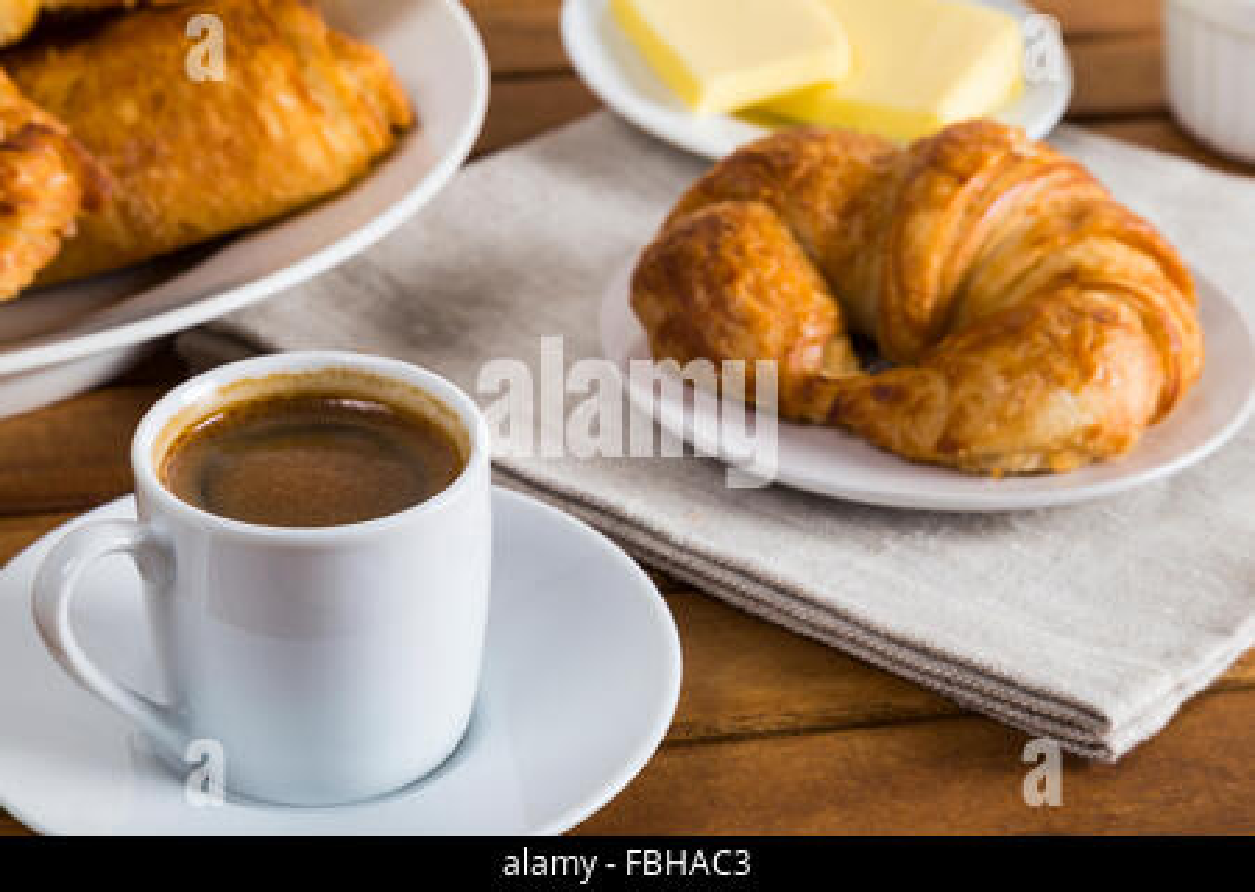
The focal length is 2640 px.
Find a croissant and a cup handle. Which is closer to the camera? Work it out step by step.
Croissant: pixel (930, 294), depth ≈ 61.2 cm
Cup handle: pixel (65, 636), depth ≈ 46.1 cm
Depths: 46.1 < 61.2
Closer to the camera: cup handle
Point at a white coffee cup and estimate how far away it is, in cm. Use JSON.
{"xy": [297, 609], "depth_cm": 45.8}
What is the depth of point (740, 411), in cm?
61.2
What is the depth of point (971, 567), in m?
0.57
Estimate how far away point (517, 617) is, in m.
0.52
